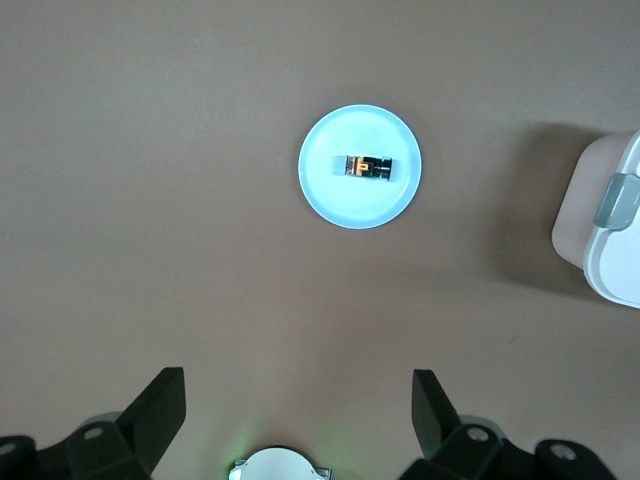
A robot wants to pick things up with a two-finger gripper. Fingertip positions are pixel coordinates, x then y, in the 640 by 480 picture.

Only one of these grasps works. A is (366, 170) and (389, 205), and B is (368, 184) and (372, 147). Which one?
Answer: B

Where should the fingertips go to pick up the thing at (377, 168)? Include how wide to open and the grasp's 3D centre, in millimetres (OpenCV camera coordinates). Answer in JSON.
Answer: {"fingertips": [[365, 182], [369, 149]], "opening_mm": 49, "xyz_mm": [68, -119, 590]}

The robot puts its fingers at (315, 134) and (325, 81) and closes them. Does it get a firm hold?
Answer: No

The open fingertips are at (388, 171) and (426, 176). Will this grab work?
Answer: No

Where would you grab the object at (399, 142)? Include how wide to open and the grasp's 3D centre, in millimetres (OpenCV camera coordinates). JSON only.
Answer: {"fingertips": [[378, 144], [403, 113]], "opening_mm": 57, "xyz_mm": [102, -173, 582]}

